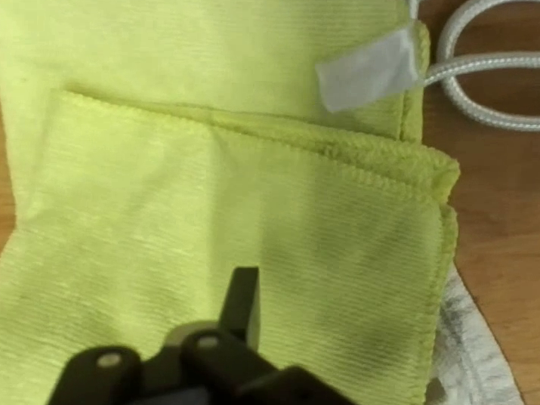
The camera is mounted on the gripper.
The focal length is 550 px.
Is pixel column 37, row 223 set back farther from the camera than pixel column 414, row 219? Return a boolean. true
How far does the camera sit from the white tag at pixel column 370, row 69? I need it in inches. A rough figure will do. 7
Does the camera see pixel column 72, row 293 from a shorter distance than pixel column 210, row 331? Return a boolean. false
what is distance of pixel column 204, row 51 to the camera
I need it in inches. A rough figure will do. 8
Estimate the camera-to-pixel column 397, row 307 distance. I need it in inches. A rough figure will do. 7
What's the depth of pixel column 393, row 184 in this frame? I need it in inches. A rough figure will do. 7
